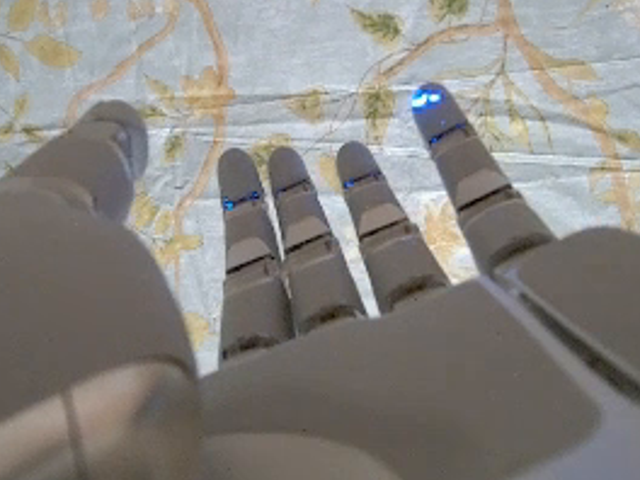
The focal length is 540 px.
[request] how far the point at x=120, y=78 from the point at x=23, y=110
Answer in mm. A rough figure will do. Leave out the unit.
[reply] 88
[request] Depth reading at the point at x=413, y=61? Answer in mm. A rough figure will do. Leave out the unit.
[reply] 388
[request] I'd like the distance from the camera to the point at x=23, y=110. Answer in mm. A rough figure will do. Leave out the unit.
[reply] 413
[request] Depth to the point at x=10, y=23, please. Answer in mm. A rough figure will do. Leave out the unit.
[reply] 389
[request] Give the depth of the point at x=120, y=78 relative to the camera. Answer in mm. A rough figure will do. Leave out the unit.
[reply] 401
